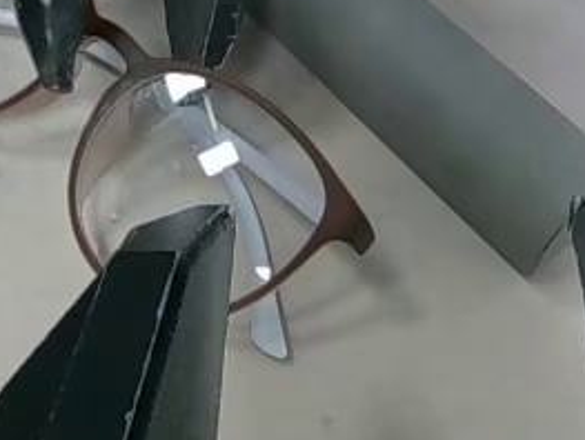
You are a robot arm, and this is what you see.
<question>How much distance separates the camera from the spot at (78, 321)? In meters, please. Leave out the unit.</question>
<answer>0.067</answer>
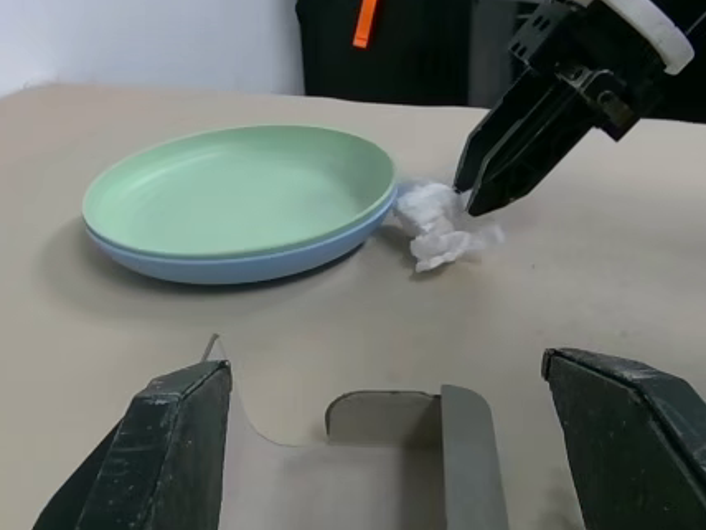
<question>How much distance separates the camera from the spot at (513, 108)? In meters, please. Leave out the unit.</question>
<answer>0.323</answer>
